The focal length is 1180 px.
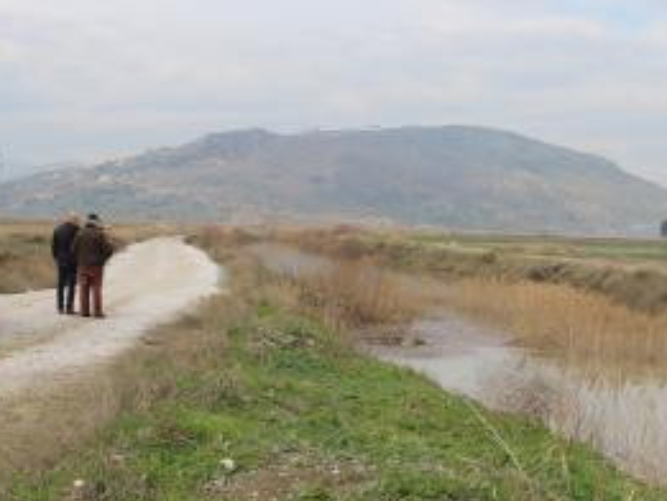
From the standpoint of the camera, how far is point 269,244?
73.5 meters

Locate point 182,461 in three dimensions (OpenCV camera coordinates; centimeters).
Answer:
(-121, 169, 937)

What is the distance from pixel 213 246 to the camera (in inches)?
2683

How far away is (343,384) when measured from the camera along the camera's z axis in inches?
608

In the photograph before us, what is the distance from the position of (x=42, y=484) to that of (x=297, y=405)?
4592 mm

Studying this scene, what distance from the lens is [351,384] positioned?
15477 mm

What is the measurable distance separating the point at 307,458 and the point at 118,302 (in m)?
17.1

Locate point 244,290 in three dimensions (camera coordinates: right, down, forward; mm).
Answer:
(-2270, 1015, 29835)

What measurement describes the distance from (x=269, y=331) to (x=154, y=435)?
957 centimetres

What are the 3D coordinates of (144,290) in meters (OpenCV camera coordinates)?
(-4.99, 1.06, 31.03)

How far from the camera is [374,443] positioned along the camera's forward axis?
35.4 ft

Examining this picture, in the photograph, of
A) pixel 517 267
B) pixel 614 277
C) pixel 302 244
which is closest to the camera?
pixel 614 277

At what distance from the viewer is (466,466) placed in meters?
10.1

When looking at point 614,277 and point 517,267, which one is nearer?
point 614,277

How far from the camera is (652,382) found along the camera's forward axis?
20379 mm

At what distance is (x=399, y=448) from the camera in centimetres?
1062

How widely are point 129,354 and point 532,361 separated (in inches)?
396

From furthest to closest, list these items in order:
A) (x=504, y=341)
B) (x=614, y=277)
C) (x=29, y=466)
(x=614, y=277) → (x=504, y=341) → (x=29, y=466)

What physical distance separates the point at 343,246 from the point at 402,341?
3521 centimetres

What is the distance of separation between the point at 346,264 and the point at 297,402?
97.2 ft

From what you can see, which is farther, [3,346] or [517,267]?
[517,267]

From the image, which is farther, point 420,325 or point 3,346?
point 420,325

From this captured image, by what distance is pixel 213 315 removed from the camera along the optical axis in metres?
22.0
